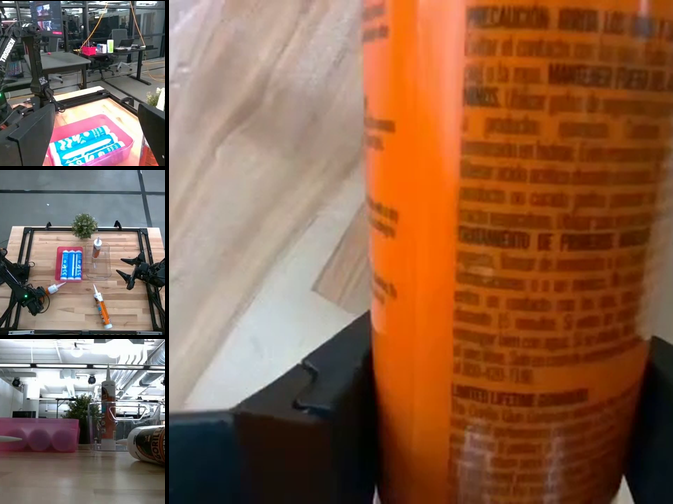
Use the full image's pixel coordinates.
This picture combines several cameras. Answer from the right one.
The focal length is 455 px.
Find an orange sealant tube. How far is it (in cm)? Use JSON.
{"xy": [522, 238], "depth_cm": 5.7}
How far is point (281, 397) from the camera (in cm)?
6.4
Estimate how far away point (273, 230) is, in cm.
9.6
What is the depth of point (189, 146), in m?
0.091
